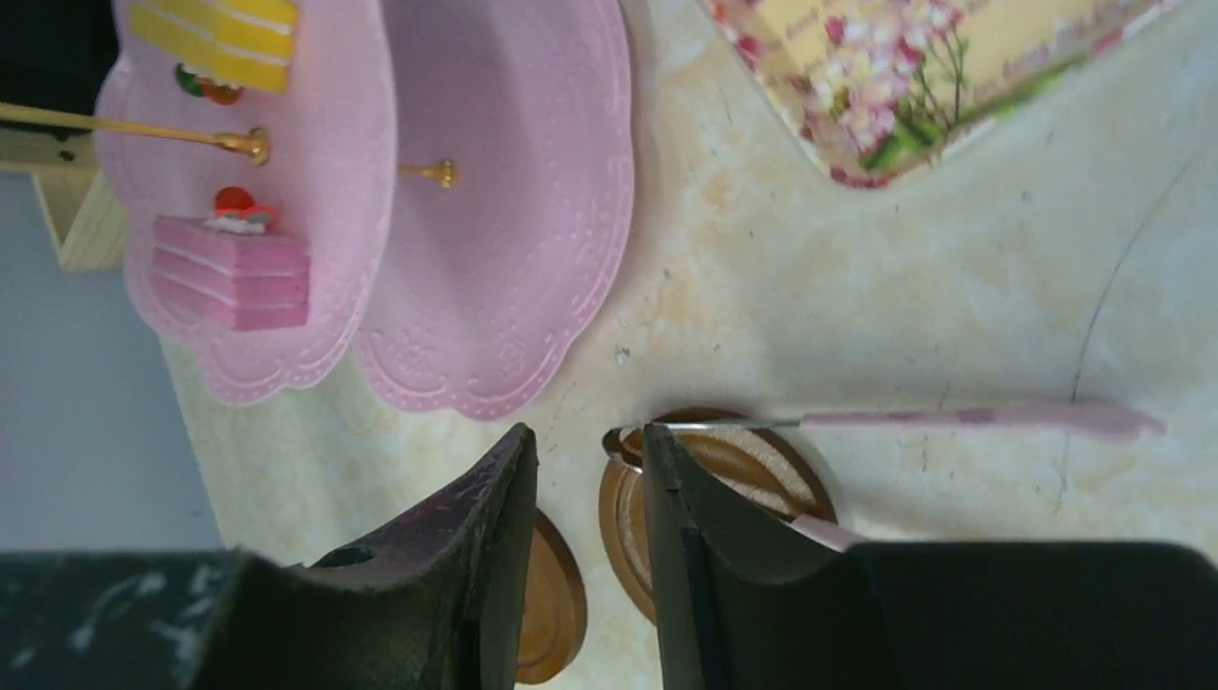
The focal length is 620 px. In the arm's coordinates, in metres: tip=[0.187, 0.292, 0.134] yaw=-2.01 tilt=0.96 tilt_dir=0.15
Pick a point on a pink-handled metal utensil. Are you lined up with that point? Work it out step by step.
Pink-handled metal utensil: pixel (977, 419)
Spot straight below the gripper: (786, 374)
Error right in the picture: about 0.066 m
Error up in the picture: about -0.009 m
Picture right, in the arm's axes = (cos(yaw), sin(yaw)) = (cos(-2.01), sin(-2.01)) = (-0.425, -0.905)
Picture up, in the arm's axes = (-sin(yaw), cos(yaw)) = (0.905, -0.425)
Move = error right * picture right + error up * picture up = 0.066 * (-0.425, -0.905) + (-0.009) * (0.905, -0.425) = (-0.036, -0.056) m
New position = tip + move = (0.187, 0.292) + (-0.036, -0.056) = (0.151, 0.236) m
Length of the move = sqrt((-0.036)^2 + (-0.056)^2) = 0.067 m
Lined up (within 0.02 m)? 0.067 >= 0.02, so no
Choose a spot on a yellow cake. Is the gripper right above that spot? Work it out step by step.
Yellow cake: pixel (214, 36)
Spot straight below the gripper: (786, 374)
Error right in the picture: about -0.150 m
Error up in the picture: about 0.117 m
Picture right, in the arm's axes = (cos(yaw), sin(yaw)) = (cos(-2.01), sin(-2.01)) = (-0.425, -0.905)
Picture up, in the arm's axes = (-sin(yaw), cos(yaw)) = (0.905, -0.425)
Move = error right * picture right + error up * picture up = -0.150 * (-0.425, -0.905) + 0.117 * (0.905, -0.425) = (0.170, 0.086) m
New position = tip + move = (0.187, 0.292) + (0.170, 0.086) = (0.357, 0.378) m
Length of the move = sqrt(0.170^2 + 0.086^2) = 0.191 m
Lined up (within 0.02 m)? 0.191 >= 0.02, so no
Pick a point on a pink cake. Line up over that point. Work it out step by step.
Pink cake: pixel (230, 270)
Spot straight below the gripper: (786, 374)
Error right in the picture: about -0.148 m
Error up in the picture: about 0.038 m
Picture right, in the arm's axes = (cos(yaw), sin(yaw)) = (cos(-2.01), sin(-2.01)) = (-0.425, -0.905)
Picture up, in the arm's axes = (-sin(yaw), cos(yaw)) = (0.905, -0.425)
Move = error right * picture right + error up * picture up = -0.148 * (-0.425, -0.905) + 0.038 * (0.905, -0.425) = (0.097, 0.118) m
New position = tip + move = (0.187, 0.292) + (0.097, 0.118) = (0.284, 0.410) m
Length of the move = sqrt(0.097^2 + 0.118^2) = 0.153 m
Lined up already (within 0.02 m)? 0.153 >= 0.02, so no
